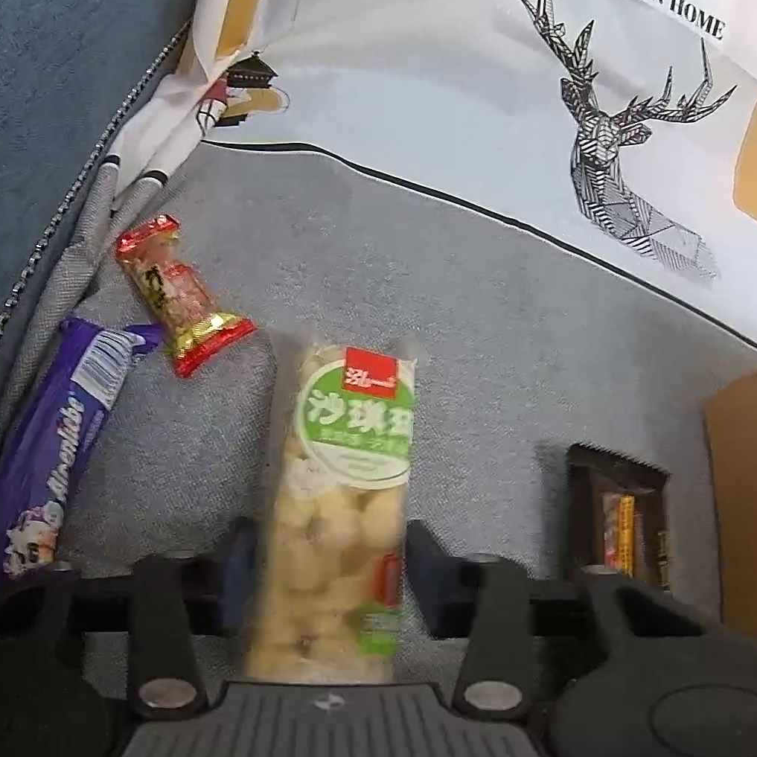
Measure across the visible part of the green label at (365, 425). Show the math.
Actual size ≈ 3.2 cm
Endpoints: (295, 419), (411, 430)
Apparent size = √((411 − 295)² + (430 − 419)²) = 117 px
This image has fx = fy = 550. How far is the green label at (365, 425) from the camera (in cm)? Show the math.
Depth = focal length × actual size ÷ apparent size = 550 × 3.2 ÷ 117 = 15.0 cm
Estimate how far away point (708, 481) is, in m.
0.222
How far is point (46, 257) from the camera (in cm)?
16.6
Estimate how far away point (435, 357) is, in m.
0.212
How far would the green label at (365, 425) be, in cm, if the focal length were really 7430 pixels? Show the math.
Depth = focal length × actual size ÷ apparent size = 7430 × 3.2 ÷ 117 = 203.2 cm
